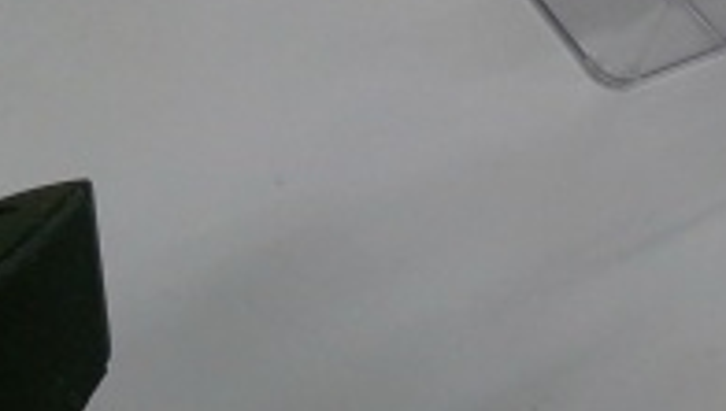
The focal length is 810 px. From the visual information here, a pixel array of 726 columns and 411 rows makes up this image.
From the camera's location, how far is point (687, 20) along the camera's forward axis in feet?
0.671

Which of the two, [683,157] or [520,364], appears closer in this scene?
[520,364]

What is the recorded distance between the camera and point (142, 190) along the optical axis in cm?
19.3

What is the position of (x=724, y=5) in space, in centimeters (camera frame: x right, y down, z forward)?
(9.6, -5.3, 20.8)

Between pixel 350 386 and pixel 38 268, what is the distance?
0.100 meters

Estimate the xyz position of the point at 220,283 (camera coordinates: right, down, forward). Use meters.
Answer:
(-0.032, 0.017, 0.182)

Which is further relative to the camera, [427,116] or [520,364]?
[427,116]

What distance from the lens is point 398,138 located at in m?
0.205

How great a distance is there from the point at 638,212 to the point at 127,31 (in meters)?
0.142

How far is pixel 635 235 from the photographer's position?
0.641ft

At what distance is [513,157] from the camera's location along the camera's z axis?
205 mm

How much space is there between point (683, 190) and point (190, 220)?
0.406ft

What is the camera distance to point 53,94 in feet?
0.674

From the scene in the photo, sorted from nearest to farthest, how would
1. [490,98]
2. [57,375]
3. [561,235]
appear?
[57,375], [561,235], [490,98]

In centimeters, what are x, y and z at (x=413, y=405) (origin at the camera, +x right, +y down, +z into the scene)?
(1.1, 4.3, 17.0)

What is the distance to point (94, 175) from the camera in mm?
194

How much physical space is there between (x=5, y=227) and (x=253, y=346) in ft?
0.314

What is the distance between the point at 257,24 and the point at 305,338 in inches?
3.64

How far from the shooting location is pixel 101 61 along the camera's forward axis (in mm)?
212

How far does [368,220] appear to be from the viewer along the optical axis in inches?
7.60

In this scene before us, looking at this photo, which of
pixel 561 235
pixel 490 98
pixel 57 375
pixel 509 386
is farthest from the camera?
pixel 490 98

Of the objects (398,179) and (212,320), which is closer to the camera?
(212,320)
